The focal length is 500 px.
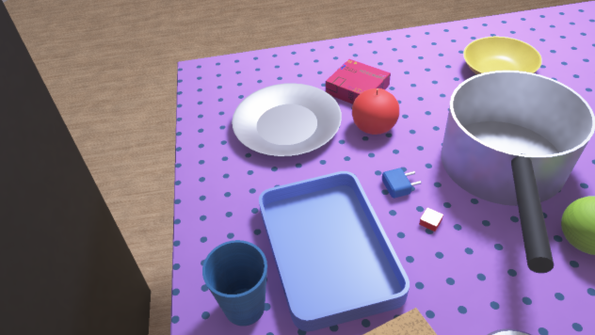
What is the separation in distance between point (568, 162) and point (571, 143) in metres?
0.089

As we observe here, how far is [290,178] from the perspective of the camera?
73.4 centimetres

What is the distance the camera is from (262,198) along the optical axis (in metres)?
0.674

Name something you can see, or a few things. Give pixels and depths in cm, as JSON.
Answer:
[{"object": "cup", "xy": [236, 278], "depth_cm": 59.3}, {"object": "block", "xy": [430, 219], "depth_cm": 65.8}, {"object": "pot", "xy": [516, 128], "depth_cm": 77.7}, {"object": "charger", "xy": [398, 183], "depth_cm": 69.3}]

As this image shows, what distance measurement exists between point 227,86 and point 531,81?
0.484 meters

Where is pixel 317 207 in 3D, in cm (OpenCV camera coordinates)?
(2.7, 5.5, 69.1)

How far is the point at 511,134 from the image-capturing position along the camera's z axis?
76.9 cm

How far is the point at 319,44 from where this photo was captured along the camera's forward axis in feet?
3.170

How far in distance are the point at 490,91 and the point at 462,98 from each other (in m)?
0.047

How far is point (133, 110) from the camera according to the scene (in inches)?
86.06

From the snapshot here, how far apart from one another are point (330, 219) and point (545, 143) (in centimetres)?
33.9

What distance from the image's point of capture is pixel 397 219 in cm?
67.6

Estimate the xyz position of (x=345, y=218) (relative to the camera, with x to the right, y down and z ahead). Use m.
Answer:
(0.064, 0.069, 0.676)

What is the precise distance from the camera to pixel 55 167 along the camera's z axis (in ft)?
3.113

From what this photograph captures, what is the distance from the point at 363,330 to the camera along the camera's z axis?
1.879 ft

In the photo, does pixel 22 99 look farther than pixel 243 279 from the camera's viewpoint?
Yes
